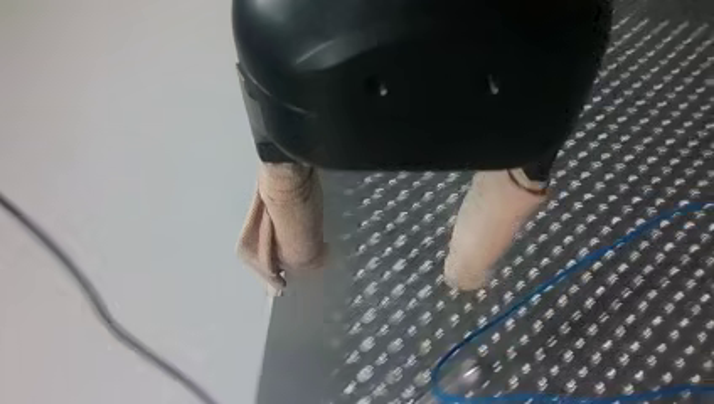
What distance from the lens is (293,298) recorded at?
0.374 m

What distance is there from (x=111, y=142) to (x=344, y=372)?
0.884 ft

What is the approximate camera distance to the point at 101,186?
1.341 ft

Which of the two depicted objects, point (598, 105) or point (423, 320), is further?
point (598, 105)

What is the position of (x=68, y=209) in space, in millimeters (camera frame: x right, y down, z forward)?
(-229, -6, 399)

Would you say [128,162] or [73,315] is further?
[128,162]

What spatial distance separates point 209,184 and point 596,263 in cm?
31.0

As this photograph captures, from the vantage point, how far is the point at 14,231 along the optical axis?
1.278ft

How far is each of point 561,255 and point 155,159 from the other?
334 mm

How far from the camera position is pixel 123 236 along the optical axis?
0.391 m

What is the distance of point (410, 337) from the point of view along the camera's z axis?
365 millimetres

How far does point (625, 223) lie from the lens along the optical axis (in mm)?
412

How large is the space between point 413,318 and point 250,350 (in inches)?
4.63

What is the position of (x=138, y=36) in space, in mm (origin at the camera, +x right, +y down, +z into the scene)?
(-209, -170, 480)

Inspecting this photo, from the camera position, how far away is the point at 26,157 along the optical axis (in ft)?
1.370

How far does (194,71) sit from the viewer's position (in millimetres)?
463

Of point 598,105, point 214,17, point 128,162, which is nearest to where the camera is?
point 128,162
